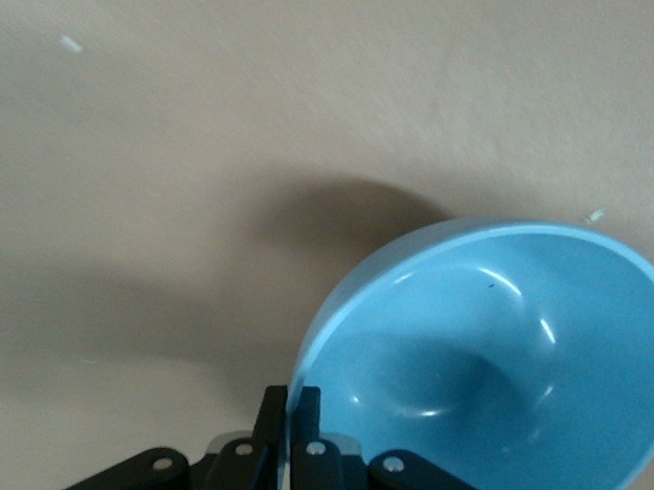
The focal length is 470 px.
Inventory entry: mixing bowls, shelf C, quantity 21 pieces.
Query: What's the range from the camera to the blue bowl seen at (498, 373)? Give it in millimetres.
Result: 200 mm
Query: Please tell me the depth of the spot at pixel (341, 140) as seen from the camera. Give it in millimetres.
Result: 190 mm
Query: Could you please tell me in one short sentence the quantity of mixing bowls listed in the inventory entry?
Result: The entry lists 21 pieces.
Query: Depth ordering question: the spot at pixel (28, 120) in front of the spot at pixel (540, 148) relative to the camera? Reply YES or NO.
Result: YES
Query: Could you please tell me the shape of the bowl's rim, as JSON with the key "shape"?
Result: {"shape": "round"}
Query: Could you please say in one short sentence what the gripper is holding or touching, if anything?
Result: The gripper's fingers are gripping the rim of a blue bowl.
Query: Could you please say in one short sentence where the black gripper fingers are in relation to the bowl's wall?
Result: The black gripper fingers are on either side of the bowl's wall, at its edge.
